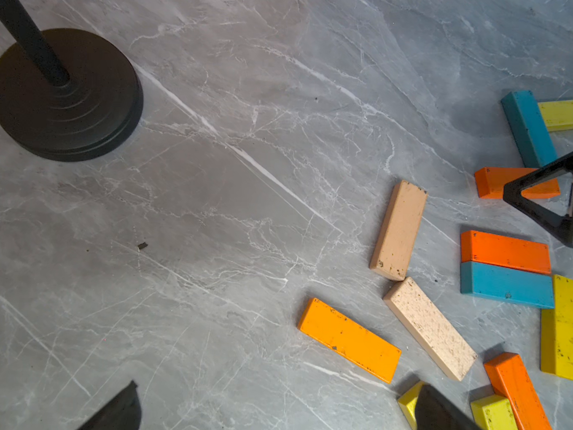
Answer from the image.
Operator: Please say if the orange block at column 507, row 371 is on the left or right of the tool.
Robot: Right
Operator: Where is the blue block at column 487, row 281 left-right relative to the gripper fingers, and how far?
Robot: 19.4 centimetres right
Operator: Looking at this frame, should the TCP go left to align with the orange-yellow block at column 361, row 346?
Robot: Nope
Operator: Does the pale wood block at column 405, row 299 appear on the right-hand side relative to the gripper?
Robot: Yep
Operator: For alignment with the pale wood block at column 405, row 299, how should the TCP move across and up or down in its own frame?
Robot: 11.0 centimetres right / 6.6 centimetres down
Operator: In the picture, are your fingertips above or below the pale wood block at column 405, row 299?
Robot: Below
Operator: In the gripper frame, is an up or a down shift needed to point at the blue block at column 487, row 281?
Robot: Down
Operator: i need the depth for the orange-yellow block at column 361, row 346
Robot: About 23.2 centimetres
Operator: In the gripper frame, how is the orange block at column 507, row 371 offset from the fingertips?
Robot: 20.0 centimetres right / 12.0 centimetres down / 11.2 centimetres forward
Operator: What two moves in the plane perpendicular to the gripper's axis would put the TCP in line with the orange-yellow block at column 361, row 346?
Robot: 6.6 centimetres right / 8.9 centimetres down
